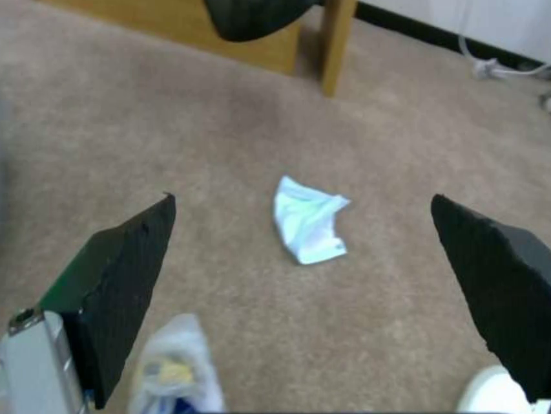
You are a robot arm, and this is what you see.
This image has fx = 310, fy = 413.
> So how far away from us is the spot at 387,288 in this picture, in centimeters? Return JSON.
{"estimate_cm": 39.9}
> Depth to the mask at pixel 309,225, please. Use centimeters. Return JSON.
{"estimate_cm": 39.9}
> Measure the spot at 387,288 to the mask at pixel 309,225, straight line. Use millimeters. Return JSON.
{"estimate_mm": 119}
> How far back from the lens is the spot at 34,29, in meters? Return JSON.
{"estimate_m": 0.606}
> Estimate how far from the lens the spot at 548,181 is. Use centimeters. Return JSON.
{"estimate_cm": 71.6}
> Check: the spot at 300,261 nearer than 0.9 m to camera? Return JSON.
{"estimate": true}
